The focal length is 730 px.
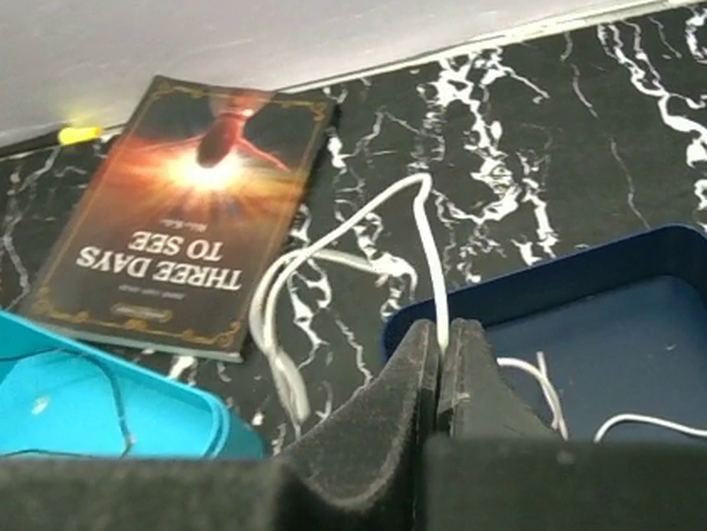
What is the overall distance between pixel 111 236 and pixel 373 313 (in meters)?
0.188

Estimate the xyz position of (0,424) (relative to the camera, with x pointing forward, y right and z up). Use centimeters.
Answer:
(47.5, -20.6, -9.4)

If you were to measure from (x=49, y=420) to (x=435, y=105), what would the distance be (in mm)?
322

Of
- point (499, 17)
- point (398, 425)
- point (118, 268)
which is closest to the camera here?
point (398, 425)

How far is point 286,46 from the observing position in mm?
572

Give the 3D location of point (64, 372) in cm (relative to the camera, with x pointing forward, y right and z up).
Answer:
(48.2, -17.3, -6.5)

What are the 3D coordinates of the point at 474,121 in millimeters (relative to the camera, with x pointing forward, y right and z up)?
(514, 87, 103)

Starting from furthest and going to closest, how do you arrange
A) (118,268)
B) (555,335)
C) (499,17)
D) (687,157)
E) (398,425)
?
(499,17)
(118,268)
(687,157)
(555,335)
(398,425)

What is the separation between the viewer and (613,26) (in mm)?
531

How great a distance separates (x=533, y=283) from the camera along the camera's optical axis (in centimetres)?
39.0

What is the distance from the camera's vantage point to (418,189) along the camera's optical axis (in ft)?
1.624

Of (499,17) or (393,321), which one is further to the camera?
(499,17)

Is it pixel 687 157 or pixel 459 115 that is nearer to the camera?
pixel 687 157

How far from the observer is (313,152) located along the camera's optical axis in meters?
0.524

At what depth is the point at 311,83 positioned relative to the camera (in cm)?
57.7

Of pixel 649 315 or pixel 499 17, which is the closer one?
pixel 649 315

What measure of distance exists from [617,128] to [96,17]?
373mm

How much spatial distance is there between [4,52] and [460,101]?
328mm

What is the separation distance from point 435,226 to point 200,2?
23.5 centimetres

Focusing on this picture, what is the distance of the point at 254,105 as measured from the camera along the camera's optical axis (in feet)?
1.832

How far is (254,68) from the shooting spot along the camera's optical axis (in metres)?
0.585

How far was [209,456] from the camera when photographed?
38.3cm

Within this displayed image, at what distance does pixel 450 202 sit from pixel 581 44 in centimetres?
17.2
